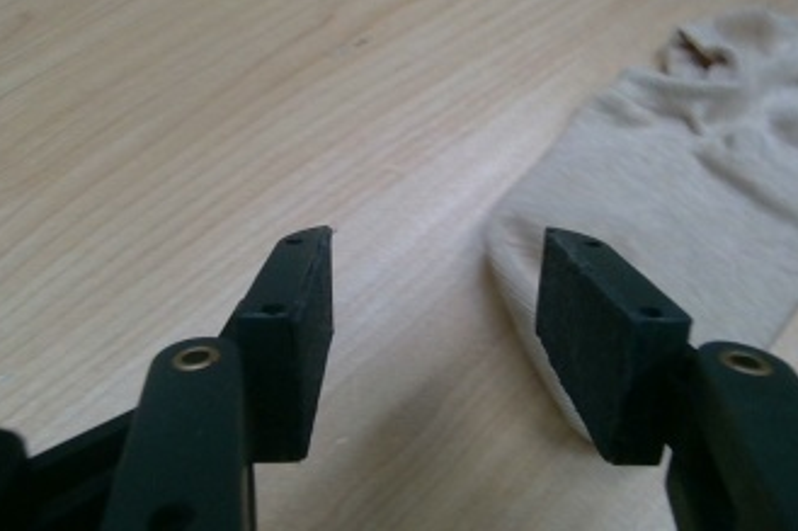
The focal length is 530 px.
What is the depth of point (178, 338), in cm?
14.8
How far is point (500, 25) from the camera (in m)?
0.208
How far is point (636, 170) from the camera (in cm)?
16.8
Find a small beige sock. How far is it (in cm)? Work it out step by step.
Location: (711, 166)
Edge pixels: (610, 90), (788, 318)
Size in the image = sqrt((788 - 610)^2 + (318 - 90)^2) = 289 px
Actual size ≈ 8.8 cm
Depth = focal length * actual size / size in the image = 530 * 8.8 / 289 = 16.1 cm
